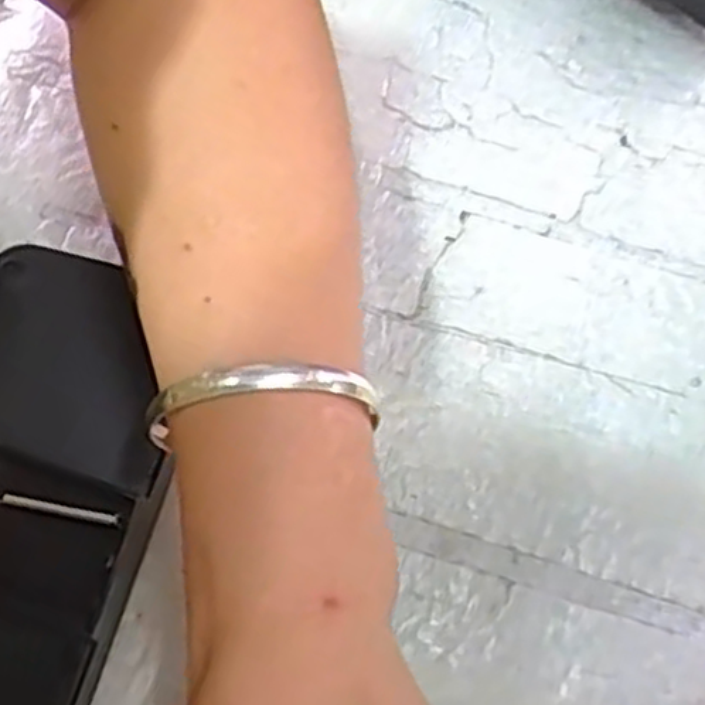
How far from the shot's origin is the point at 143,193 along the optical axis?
225mm

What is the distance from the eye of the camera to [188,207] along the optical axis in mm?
219

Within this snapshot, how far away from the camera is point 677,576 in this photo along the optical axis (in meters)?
0.300

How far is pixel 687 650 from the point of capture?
295mm

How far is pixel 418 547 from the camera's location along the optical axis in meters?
0.290

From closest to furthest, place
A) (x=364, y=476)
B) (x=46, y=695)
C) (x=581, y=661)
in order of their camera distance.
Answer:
1. (x=364, y=476)
2. (x=46, y=695)
3. (x=581, y=661)

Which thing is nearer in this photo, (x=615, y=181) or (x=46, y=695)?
(x=46, y=695)

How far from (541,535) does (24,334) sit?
16.3 centimetres

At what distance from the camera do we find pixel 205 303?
218 mm

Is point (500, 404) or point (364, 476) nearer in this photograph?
point (364, 476)

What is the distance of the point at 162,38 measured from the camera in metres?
0.220

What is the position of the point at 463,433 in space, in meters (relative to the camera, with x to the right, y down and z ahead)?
(0.033, 0.024, 0.301)

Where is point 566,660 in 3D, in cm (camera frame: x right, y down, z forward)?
(5.9, 8.6, 28.8)

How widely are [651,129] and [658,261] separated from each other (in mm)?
50

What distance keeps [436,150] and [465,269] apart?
0.045m

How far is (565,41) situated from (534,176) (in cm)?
5.7

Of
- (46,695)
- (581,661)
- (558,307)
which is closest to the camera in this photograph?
(46,695)

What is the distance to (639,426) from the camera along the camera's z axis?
0.314 metres

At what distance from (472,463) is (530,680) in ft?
0.200

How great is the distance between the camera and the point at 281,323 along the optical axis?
0.217 m

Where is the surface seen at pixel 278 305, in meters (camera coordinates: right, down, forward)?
(-0.017, -0.011, 0.217)

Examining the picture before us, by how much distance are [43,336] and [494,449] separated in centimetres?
14.1

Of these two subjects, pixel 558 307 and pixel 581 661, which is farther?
pixel 558 307
